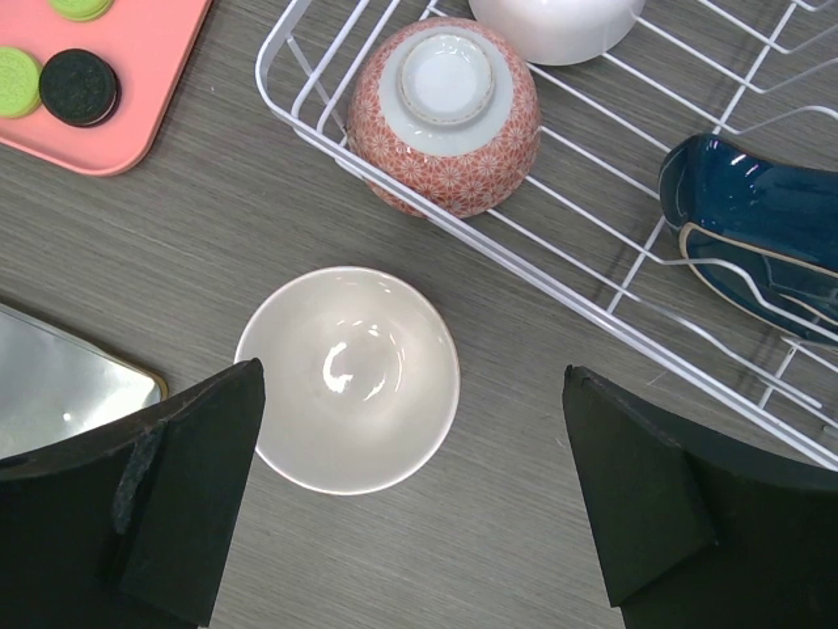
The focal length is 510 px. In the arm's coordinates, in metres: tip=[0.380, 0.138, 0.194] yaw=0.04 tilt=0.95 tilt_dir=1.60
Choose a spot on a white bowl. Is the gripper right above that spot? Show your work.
White bowl: at (356, 353)
Going straight down, the gripper lands at: (411, 365)
Gap right in the picture: about -0.034 m
Gap up in the picture: about 0.006 m
Picture right, in the arm's axes = (cos(yaw), sin(yaw)) = (cos(0.04), sin(0.04)) = (0.999, 0.040)
Picture up, in the arm's axes = (-sin(yaw), cos(yaw)) = (-0.040, 0.999)
Move = gap right * picture right + gap up * picture up = -0.034 * (0.999, 0.040) + 0.006 * (-0.040, 0.999) = (-0.034, 0.005) m
New position = tip + move = (0.380, 0.138) + (-0.034, 0.005) = (0.346, 0.143) m
Length of the move = sqrt((-0.034)^2 + 0.005^2) = 0.034 m
Lined up (within 0.02 m)? 0.034 >= 0.02, so no
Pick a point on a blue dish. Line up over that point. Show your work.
Blue dish: at (740, 209)
Going straight down, the gripper lands at: (411, 365)
Gap right in the picture: about 0.139 m
Gap up in the picture: about 0.068 m
Picture right, in the arm's axes = (cos(yaw), sin(yaw)) = (cos(0.04), sin(0.04)) = (0.999, 0.040)
Picture up, in the arm's axes = (-sin(yaw), cos(yaw)) = (-0.040, 0.999)
Move = gap right * picture right + gap up * picture up = 0.139 * (0.999, 0.040) + 0.068 * (-0.040, 0.999) = (0.136, 0.073) m
New position = tip + move = (0.380, 0.138) + (0.136, 0.073) = (0.516, 0.211) m
Length of the move = sqrt(0.136^2 + 0.073^2) = 0.154 m
Lined up already (within 0.02 m)? 0.154 >= 0.02, so no
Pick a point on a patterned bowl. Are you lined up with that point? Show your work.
Patterned bowl: at (443, 110)
Going straight down, the gripper lands at: (411, 365)
Gap right in the picture: about 0.015 m
Gap up in the picture: about 0.127 m
Picture right, in the arm's axes = (cos(yaw), sin(yaw)) = (cos(0.04), sin(0.04)) = (0.999, 0.040)
Picture up, in the arm's axes = (-sin(yaw), cos(yaw)) = (-0.040, 0.999)
Move = gap right * picture right + gap up * picture up = 0.015 * (0.999, 0.040) + 0.127 * (-0.040, 0.999) = (0.010, 0.127) m
New position = tip + move = (0.380, 0.138) + (0.010, 0.127) = (0.390, 0.265) m
Length of the move = sqrt(0.010^2 + 0.127^2) = 0.127 m
Lined up (within 0.02 m)? 0.127 >= 0.02, so no
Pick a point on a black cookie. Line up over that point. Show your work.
Black cookie: at (80, 85)
Going straight down, the gripper lands at: (411, 365)
Gap right in the picture: about -0.206 m
Gap up in the picture: about 0.170 m
Picture right, in the arm's axes = (cos(yaw), sin(yaw)) = (cos(0.04), sin(0.04)) = (0.999, 0.040)
Picture up, in the arm's axes = (-sin(yaw), cos(yaw)) = (-0.040, 0.999)
Move = gap right * picture right + gap up * picture up = -0.206 * (0.999, 0.040) + 0.170 * (-0.040, 0.999) = (-0.213, 0.162) m
New position = tip + move = (0.380, 0.138) + (-0.213, 0.162) = (0.167, 0.300) m
Length of the move = sqrt((-0.213)^2 + 0.162^2) = 0.268 m
Lined up already (within 0.02 m)? 0.268 >= 0.02, so no
